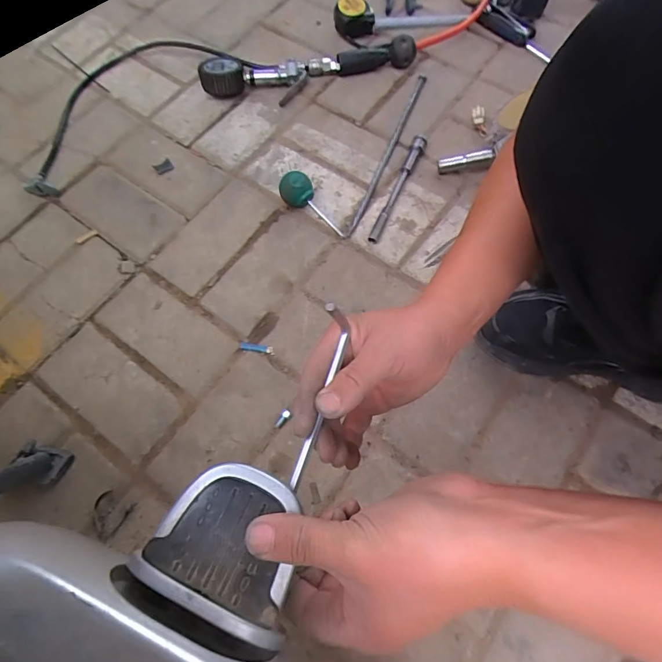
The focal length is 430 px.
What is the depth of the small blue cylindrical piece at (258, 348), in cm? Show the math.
Endpoints: (238, 345), (273, 351)
Real span: about 4.5 cm
Apparent span = sqrt((273 - 238)^2 + (351 - 345)^2) = 36 px
Distance = focal length * real span / apparent span = 430 * 4.5 / 36 = 53.8 cm
